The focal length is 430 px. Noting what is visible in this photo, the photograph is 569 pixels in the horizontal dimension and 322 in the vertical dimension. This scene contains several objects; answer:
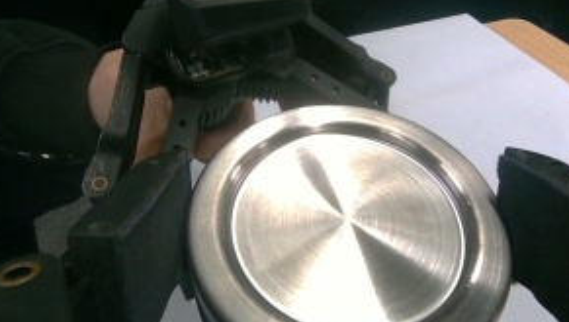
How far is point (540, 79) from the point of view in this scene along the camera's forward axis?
463 millimetres

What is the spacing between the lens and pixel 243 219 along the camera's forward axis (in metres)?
0.08

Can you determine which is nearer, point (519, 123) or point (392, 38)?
point (519, 123)

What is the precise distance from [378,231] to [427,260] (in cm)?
1.0

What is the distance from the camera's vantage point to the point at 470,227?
0.08 metres

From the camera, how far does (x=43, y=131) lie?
0.25 meters

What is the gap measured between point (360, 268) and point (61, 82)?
0.743 feet

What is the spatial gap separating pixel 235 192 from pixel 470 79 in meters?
0.46

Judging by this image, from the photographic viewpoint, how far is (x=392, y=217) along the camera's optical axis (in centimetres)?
8.0

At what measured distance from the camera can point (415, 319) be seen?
0.07 m

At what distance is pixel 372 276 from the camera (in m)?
0.07

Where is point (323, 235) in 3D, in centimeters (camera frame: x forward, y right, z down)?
(7.9, 0.7, 1.4)

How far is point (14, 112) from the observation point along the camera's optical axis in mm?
249

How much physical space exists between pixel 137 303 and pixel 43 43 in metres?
0.24

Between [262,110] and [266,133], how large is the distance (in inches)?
14.33

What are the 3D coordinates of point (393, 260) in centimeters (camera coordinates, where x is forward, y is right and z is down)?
(7.6, 2.0, 1.8)

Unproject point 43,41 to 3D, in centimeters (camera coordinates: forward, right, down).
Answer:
(25.8, -14.3, -7.1)

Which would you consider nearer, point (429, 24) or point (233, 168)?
point (233, 168)

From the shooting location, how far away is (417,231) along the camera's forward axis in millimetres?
79

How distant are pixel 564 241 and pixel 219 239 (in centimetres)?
6.1

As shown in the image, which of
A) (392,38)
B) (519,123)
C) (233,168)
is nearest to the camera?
(233,168)

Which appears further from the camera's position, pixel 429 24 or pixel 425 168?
pixel 429 24

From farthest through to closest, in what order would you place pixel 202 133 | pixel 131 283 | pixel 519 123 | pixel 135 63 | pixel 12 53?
pixel 519 123
pixel 12 53
pixel 202 133
pixel 135 63
pixel 131 283
